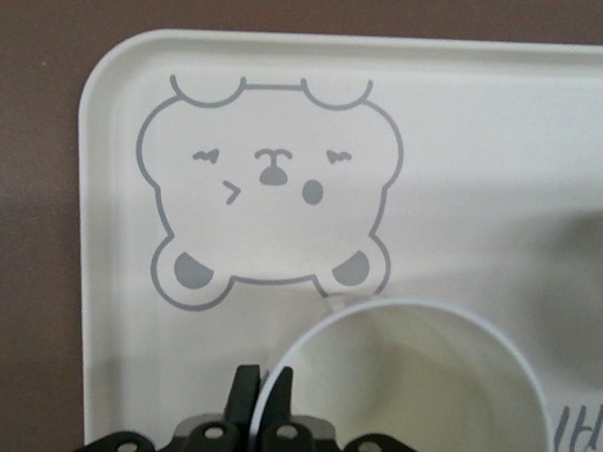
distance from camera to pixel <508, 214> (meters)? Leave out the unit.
0.207
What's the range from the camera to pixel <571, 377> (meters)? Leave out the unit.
0.213
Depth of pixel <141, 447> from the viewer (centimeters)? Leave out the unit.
11.1
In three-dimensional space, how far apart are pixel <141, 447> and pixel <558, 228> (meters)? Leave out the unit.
0.181
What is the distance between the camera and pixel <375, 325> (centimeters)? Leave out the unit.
20.0
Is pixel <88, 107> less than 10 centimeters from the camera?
nope
